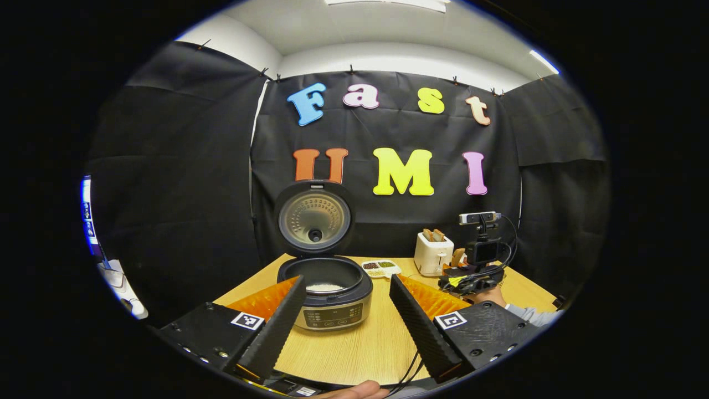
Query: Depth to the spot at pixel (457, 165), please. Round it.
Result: Approximately 84 centimetres
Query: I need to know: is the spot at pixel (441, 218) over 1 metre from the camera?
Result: No
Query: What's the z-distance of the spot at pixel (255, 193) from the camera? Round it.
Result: Approximately 91 centimetres
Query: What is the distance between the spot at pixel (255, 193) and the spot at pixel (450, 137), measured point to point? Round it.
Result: Approximately 119 centimetres
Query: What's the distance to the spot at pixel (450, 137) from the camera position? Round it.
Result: Approximately 85 centimetres
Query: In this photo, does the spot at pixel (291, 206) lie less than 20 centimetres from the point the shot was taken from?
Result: No
